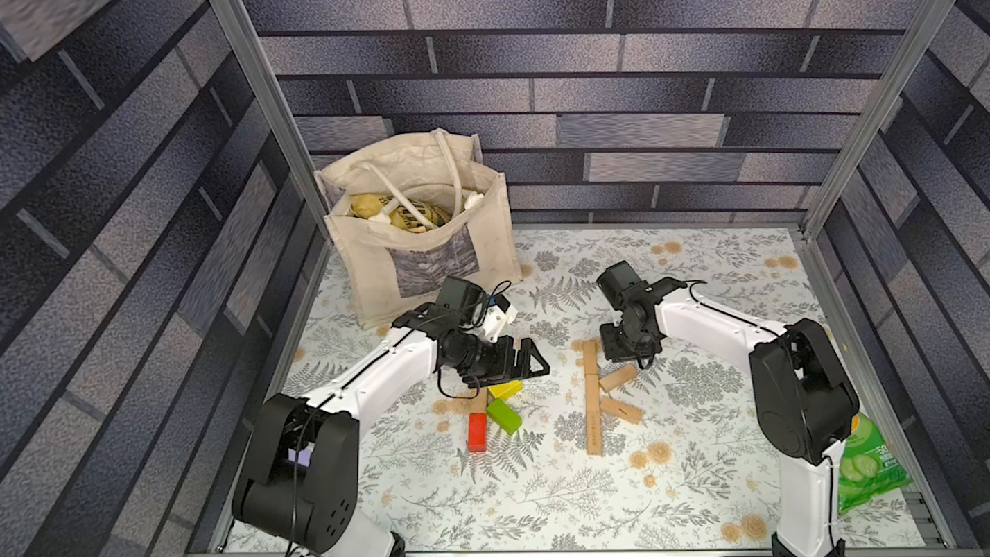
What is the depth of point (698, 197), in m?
1.225
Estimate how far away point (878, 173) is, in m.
1.034
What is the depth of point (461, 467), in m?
0.871
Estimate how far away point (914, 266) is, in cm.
92.8
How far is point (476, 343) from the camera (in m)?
0.768
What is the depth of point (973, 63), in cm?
79.9
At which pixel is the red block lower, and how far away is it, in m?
(478, 438), 0.885 m
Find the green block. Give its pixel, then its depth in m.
(501, 413), 0.920 m
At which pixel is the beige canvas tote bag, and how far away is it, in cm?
(411, 216), 91.5 cm
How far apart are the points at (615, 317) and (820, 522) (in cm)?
53.9
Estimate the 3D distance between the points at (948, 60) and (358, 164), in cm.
104.9
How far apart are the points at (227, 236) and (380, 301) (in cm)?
28.6
